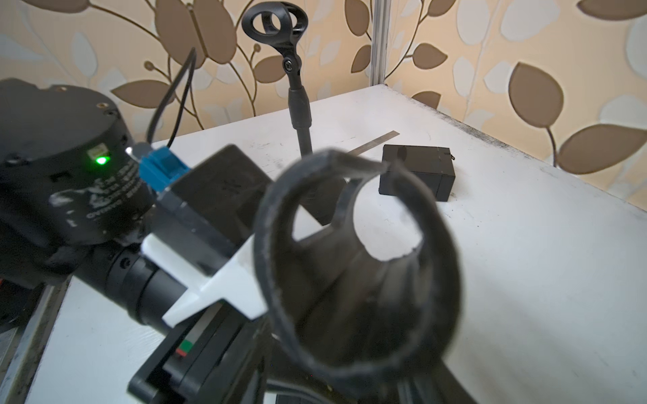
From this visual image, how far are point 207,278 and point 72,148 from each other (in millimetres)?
85

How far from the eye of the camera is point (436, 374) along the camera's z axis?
0.06 meters

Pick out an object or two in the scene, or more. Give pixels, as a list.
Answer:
- clip (368, 315)
- black box (417, 171)

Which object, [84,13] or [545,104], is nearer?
[545,104]

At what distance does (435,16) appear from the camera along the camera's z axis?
0.50 metres

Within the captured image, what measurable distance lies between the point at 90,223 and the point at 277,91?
1.903 ft

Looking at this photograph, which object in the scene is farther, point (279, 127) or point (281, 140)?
point (279, 127)

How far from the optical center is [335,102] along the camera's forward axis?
0.62m

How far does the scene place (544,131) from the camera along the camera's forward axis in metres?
0.39

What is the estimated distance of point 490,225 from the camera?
0.30m

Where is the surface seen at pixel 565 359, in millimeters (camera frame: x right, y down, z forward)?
(205, 131, 196)

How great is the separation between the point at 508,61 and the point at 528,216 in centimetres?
27.4

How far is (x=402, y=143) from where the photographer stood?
456mm

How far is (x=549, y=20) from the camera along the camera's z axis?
1.125 feet

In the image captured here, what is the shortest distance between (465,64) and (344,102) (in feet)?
0.92

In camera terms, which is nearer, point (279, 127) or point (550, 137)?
point (550, 137)

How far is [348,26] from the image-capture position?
614 mm

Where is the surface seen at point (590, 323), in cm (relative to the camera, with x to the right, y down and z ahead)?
(24.9, 11.1, 21.5)
